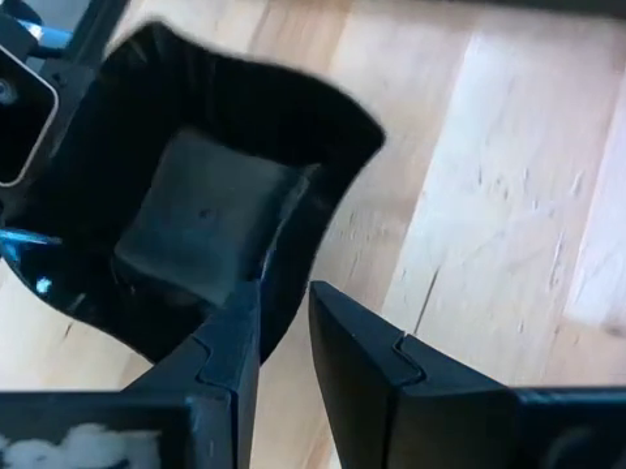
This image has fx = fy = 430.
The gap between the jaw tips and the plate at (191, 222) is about 6 centimeters.
